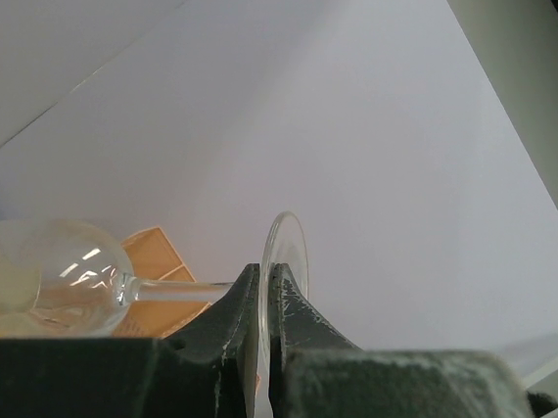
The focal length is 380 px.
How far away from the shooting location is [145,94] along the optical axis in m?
0.714

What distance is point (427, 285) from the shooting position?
751 millimetres

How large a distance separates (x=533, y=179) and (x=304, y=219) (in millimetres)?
442

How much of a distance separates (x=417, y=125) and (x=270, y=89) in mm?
280

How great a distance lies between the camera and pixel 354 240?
74.1cm

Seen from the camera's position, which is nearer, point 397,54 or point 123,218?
point 397,54

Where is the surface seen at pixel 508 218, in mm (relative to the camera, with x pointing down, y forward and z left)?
(19, 722, -446)

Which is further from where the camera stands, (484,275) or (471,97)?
(484,275)

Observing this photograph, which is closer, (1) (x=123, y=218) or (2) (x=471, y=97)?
(2) (x=471, y=97)

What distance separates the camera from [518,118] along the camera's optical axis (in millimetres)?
1938

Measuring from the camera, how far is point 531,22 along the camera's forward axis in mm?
1866

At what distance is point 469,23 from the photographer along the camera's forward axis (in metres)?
1.869

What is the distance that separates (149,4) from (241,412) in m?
0.700

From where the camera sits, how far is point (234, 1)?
67.7cm

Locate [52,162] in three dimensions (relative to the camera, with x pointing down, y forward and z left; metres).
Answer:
(-0.089, 0.745, 0.440)

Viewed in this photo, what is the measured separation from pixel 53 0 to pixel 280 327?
0.589 meters

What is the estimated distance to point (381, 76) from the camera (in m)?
0.686

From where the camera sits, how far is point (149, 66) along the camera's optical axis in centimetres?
70.5

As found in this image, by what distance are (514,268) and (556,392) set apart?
11.65 inches

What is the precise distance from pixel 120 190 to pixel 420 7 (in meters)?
0.649

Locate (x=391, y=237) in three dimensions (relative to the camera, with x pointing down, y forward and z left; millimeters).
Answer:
(55, 737, -219)
